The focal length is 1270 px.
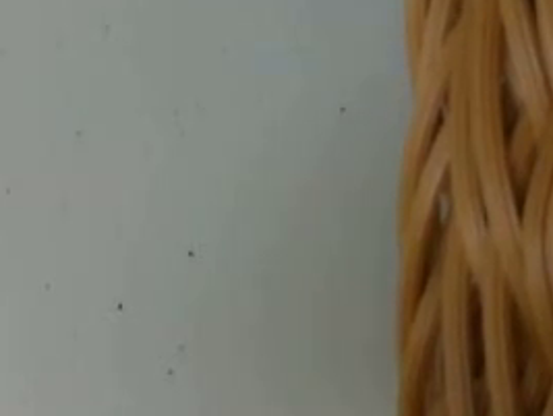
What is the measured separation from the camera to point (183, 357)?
201 mm

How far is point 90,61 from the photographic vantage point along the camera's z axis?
0.191 m

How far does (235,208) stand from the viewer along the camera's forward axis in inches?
7.82

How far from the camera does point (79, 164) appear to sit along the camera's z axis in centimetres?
19.1

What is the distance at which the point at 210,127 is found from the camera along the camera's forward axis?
197 mm

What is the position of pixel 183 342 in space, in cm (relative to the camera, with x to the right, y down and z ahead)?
(-1.5, 2.1, 20.1)

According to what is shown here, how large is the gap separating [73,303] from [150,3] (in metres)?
0.047

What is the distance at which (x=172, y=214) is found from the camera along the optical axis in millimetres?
198

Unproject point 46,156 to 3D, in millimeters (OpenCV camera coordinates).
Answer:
(-34, -8, 188)

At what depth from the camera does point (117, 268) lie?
0.640ft

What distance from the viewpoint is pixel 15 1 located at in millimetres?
184

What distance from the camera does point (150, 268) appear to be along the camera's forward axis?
0.198 metres

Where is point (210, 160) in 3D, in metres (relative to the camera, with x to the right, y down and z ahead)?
(-0.010, -0.007, 0.198)

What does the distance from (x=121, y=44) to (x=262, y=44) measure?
2.2 cm
